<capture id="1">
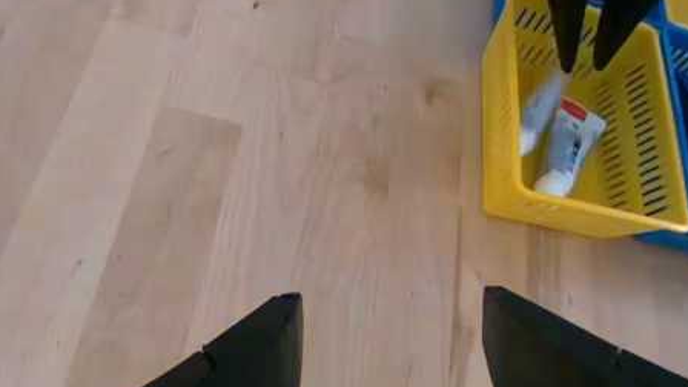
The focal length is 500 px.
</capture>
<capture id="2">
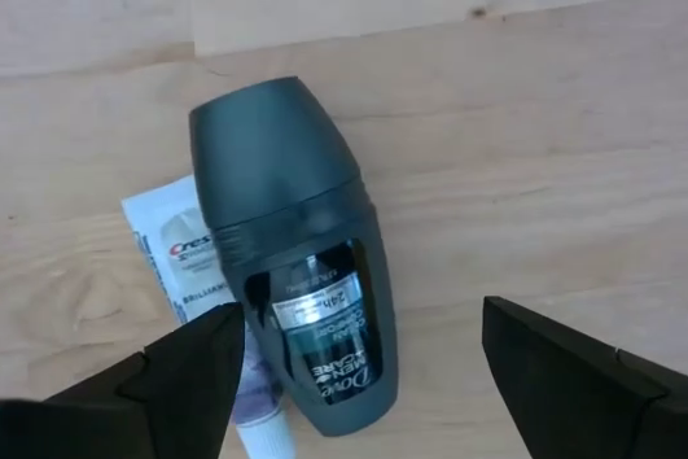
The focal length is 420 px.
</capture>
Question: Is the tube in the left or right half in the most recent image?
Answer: left

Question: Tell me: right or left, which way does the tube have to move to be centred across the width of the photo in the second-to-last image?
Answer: left

